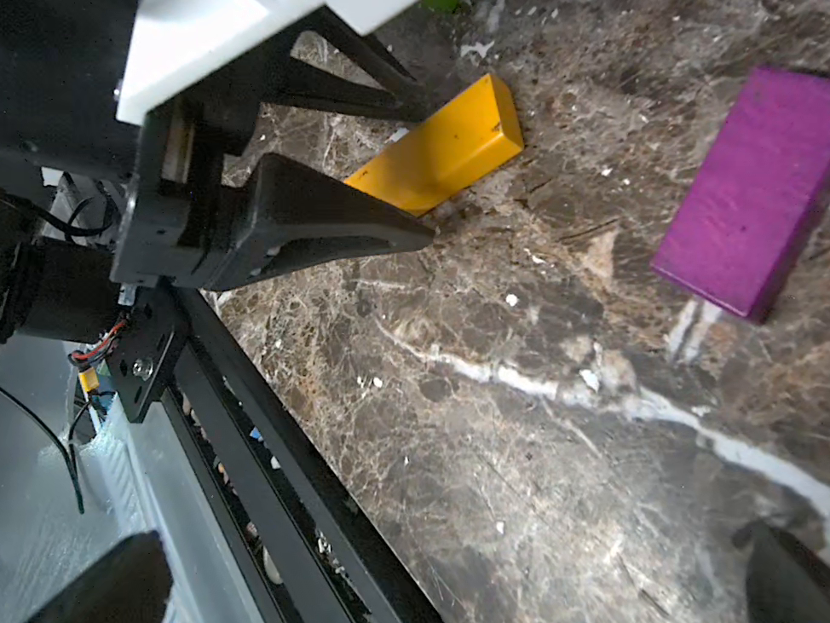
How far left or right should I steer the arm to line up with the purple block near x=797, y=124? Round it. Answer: 3 in right.
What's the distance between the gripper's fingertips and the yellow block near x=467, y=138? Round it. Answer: Around 6 in.
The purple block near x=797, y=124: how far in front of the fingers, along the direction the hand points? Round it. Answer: Around 3 in.
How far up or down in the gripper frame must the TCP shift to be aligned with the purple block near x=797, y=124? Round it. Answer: 2 in up.
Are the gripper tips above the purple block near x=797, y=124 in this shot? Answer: No.
